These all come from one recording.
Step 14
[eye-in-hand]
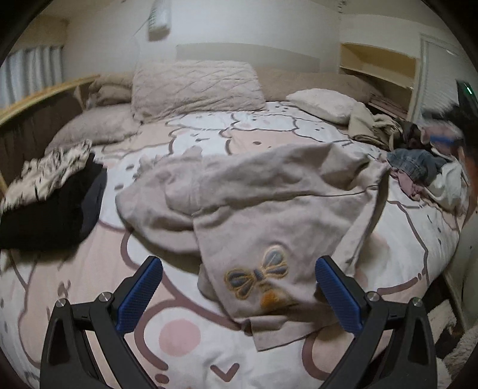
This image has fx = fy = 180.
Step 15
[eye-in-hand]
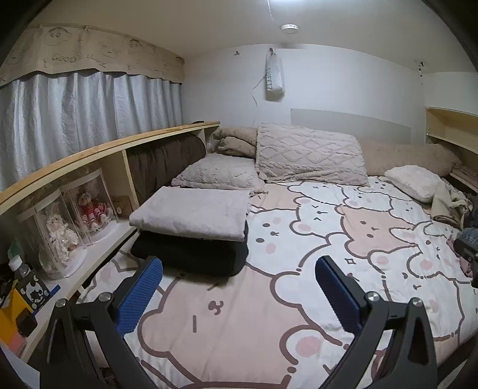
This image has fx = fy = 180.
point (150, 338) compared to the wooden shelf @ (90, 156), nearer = point (150, 338)
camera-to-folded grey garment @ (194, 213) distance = 420 mm
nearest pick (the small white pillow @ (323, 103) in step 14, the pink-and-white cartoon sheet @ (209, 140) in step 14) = the pink-and-white cartoon sheet
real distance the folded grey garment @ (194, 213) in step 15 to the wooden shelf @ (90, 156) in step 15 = 327 mm
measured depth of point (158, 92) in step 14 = 679 mm
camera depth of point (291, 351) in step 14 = 137 mm
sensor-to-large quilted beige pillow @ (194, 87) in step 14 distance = 727 mm
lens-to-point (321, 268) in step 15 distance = 96 mm
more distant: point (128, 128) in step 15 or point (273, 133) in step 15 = point (273, 133) in step 15
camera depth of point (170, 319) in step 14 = 161 mm
